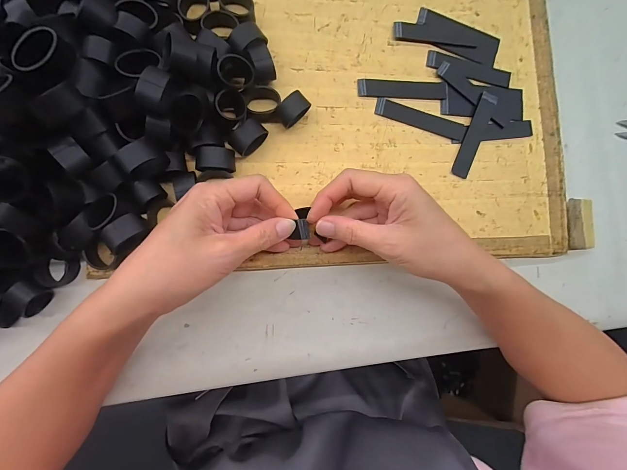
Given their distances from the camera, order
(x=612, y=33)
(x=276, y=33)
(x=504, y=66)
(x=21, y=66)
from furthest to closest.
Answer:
1. (x=612, y=33)
2. (x=504, y=66)
3. (x=276, y=33)
4. (x=21, y=66)

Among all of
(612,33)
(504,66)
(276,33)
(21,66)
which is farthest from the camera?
(612,33)

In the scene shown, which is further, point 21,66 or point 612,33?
point 612,33

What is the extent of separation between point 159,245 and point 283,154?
0.142 meters

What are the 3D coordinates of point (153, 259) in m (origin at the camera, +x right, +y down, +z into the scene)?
(-0.098, 0.015, 0.184)

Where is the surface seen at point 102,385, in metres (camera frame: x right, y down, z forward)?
(-0.155, 0.111, 0.221)

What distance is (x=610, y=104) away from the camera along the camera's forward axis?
1.186ft

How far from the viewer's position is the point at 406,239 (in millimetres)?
221

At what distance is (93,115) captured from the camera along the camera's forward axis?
8.28 inches

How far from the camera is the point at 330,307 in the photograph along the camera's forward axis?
29.3 centimetres

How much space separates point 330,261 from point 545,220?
9.20 inches

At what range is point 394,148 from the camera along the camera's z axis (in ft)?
0.981

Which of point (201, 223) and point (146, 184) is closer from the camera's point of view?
point (201, 223)

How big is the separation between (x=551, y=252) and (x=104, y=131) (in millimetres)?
423

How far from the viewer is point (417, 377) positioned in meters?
0.400

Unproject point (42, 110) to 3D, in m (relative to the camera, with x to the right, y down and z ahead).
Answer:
(-0.176, -0.081, 0.196)

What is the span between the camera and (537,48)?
33.0cm

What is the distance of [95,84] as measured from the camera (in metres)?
0.223

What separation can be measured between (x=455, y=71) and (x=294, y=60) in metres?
0.166

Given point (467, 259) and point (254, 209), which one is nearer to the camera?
point (467, 259)

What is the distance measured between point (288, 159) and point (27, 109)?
18.4 cm

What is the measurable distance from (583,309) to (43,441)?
0.502 m

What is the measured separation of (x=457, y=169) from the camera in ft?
1.007
